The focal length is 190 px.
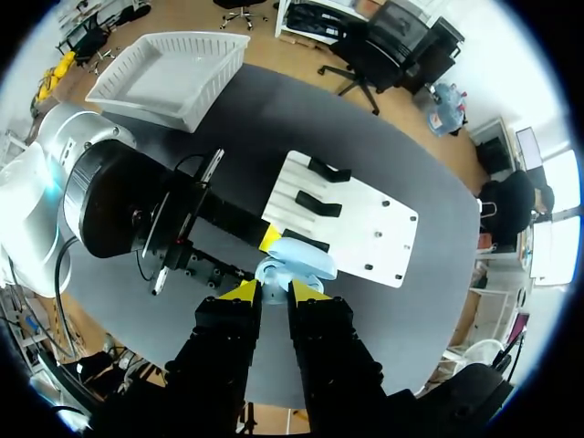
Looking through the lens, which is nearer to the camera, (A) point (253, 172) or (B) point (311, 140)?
(A) point (253, 172)

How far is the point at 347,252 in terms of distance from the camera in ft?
0.992

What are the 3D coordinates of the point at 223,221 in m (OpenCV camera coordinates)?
(-0.042, 0.006, 0.134)

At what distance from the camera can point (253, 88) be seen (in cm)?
33.5

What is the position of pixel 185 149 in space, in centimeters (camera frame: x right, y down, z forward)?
(-16.9, -11.2, 29.9)

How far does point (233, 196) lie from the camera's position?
29.9 cm

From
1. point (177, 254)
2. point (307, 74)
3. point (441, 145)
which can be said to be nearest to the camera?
point (177, 254)

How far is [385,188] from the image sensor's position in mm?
338

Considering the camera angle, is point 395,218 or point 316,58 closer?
point 395,218

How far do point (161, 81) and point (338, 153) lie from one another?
0.443 meters

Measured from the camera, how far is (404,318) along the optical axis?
1.006ft

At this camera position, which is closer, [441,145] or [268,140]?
[268,140]

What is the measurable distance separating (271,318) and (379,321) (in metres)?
0.213

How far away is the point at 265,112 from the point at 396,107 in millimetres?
1654

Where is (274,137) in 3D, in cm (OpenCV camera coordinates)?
(-1.2, -13.3, 32.3)

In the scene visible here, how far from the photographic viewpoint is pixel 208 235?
0.284 meters

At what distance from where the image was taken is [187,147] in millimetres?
300

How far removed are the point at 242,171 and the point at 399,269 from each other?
1.120ft

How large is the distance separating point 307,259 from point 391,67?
152.9cm

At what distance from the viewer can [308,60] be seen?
1.281m

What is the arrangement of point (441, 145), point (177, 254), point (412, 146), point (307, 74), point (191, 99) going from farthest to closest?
point (441, 145) → point (307, 74) → point (412, 146) → point (191, 99) → point (177, 254)

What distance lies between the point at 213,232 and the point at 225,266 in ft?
0.524

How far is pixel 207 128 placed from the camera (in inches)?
12.21
